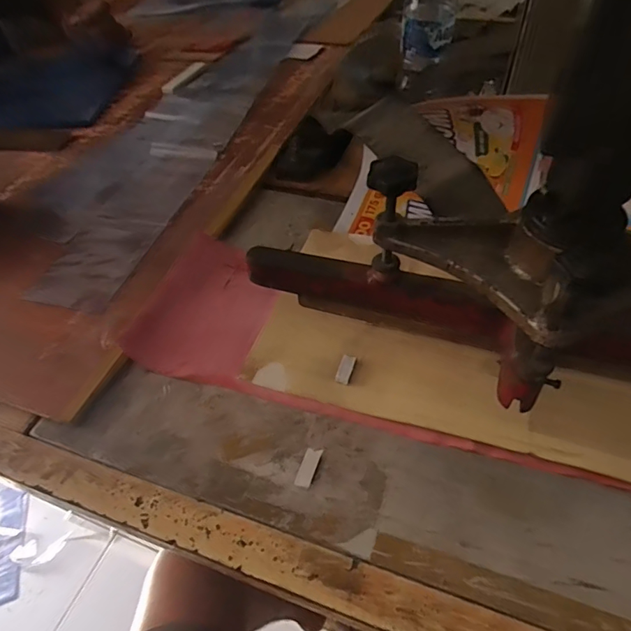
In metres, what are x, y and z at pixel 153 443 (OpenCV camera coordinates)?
(-0.137, 0.108, 0.395)

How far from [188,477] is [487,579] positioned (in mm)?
233

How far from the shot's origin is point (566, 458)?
368 millimetres

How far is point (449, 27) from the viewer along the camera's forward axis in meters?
0.589

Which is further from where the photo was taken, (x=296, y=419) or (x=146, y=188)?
(x=146, y=188)

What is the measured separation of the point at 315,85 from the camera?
0.841 meters

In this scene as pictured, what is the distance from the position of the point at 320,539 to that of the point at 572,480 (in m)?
0.197

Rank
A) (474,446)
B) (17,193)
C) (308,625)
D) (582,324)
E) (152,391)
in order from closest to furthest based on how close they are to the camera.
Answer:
(582,324) → (474,446) → (152,391) → (17,193) → (308,625)

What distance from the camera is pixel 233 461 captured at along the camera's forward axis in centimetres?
38.3

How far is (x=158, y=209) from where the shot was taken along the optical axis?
0.689 metres

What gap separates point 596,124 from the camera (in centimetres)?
23.9

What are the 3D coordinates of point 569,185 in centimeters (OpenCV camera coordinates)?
(15.2, -7.8, 28.0)

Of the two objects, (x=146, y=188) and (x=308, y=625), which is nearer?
(x=146, y=188)

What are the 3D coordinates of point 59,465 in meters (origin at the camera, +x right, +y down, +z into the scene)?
(-0.212, 0.125, 0.389)

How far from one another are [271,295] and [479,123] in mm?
306

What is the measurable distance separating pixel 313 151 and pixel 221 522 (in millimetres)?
505

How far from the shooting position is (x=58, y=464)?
15.37 inches

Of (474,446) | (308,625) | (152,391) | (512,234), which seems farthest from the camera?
(308,625)

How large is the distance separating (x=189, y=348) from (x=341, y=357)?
15.2 cm

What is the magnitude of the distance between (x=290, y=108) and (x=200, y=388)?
0.545 m

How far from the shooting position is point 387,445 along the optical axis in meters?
0.389

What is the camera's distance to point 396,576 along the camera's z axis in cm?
32.6

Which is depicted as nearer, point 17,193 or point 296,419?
point 296,419
